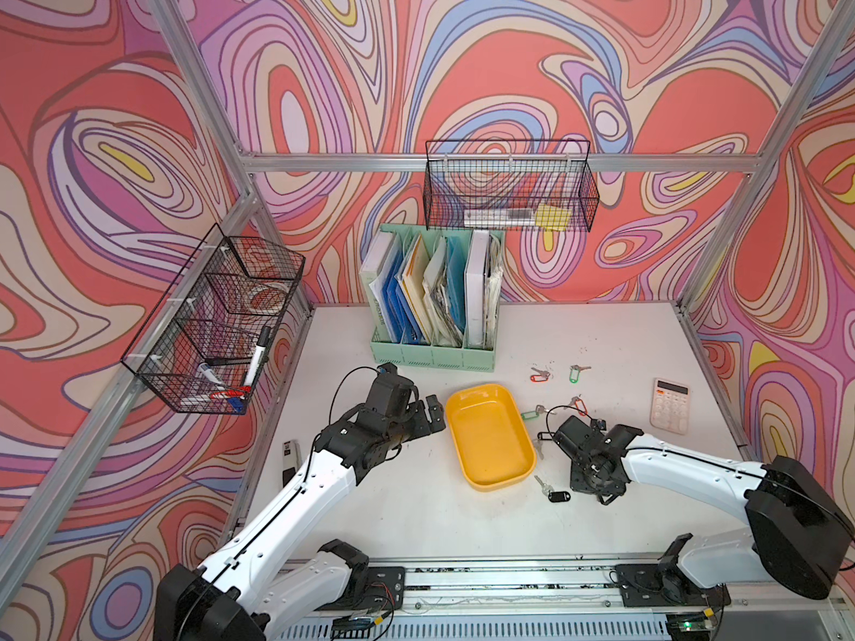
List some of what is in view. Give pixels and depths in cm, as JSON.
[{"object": "documents and folders", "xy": [426, 290], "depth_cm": 94.6}, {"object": "green file organizer rack", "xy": [383, 351], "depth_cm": 104.7}]
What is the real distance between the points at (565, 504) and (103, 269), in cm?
91.5
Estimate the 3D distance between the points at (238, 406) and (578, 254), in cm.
91.4
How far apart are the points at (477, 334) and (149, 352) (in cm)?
67.9
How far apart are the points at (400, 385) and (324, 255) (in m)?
0.683
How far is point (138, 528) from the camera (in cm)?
65.5
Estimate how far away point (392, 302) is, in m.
0.971
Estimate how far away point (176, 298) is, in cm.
72.0
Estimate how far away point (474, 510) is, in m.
0.846
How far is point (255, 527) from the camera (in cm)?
44.5
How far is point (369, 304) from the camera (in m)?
0.996
